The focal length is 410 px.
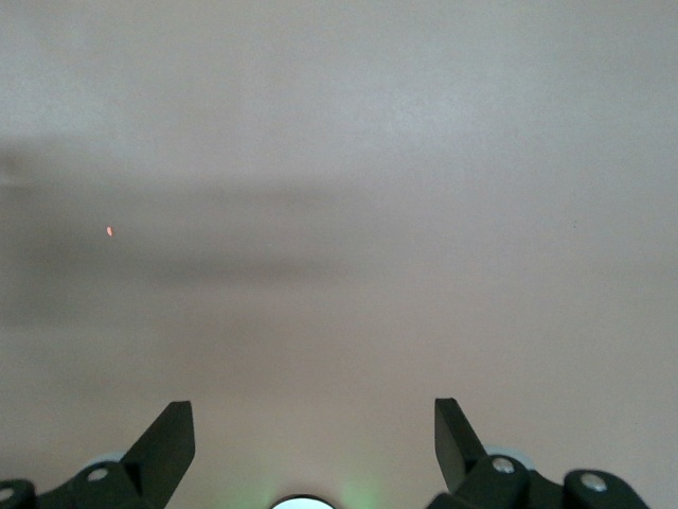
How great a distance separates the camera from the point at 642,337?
62.6 cm

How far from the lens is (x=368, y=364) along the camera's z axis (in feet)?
2.123

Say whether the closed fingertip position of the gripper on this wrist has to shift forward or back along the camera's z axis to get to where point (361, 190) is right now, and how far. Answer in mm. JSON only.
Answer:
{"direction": "forward", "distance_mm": 410}

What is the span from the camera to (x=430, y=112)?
0.544 metres

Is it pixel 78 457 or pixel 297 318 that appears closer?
pixel 297 318

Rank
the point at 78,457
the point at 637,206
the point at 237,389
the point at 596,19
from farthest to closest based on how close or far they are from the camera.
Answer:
the point at 78,457 → the point at 237,389 → the point at 637,206 → the point at 596,19

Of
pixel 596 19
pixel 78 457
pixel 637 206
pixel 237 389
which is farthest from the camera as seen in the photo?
pixel 78 457

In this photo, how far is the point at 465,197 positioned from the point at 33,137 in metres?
0.605

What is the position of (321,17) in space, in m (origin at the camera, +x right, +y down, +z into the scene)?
(-0.026, -0.302, 0.515)

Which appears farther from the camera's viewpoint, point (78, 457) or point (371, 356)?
point (78, 457)

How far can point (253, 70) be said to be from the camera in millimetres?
533

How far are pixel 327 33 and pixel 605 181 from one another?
42.7cm

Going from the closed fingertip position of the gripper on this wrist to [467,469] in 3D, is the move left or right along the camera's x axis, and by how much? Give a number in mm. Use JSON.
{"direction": "right", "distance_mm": 46}

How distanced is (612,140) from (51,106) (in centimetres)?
76.1

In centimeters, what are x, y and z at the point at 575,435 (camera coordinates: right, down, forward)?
(39.0, 29.8, 67.6)

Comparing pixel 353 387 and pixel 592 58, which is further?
pixel 353 387

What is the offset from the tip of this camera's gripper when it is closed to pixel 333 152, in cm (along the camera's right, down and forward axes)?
(-0.1, -20.2, 39.6)

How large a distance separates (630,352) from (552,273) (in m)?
0.192

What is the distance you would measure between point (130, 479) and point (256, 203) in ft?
1.633

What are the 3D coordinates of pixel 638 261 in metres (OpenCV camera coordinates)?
(0.434, 0.008, 0.594)

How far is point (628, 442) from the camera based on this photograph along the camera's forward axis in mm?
678

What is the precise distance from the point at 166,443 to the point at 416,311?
0.523 m

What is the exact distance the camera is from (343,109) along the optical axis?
0.545 m

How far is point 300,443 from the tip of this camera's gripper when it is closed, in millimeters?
590

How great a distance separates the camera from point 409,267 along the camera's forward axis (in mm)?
603

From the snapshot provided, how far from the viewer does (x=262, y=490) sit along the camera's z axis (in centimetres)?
71.9

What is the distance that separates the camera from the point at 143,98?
1.786 feet
